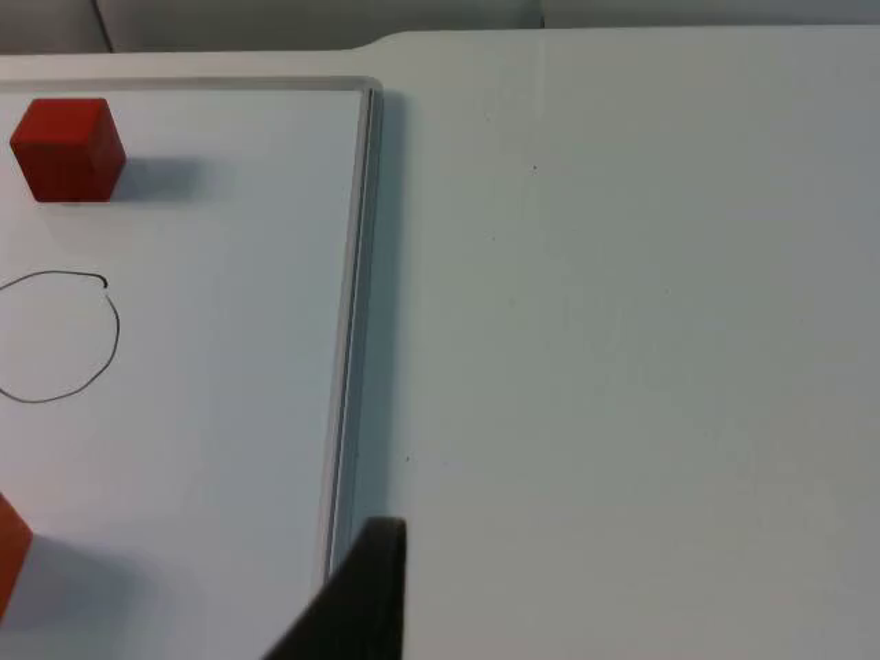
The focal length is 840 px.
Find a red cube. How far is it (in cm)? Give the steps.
Location: (65, 145)
Endpoints: (67, 99), (67, 201)
Size in the image = 201 − 99 = 102 px
True size ≈ 6.7 cm
Distance = focal length × true size ÷ size in the image = 840 × 6.7 ÷ 102 = 55.2 cm
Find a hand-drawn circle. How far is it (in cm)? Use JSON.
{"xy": [102, 363], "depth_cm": 48.3}
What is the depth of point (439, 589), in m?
0.398
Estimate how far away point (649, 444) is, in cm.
44.8
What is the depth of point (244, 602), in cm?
39.2
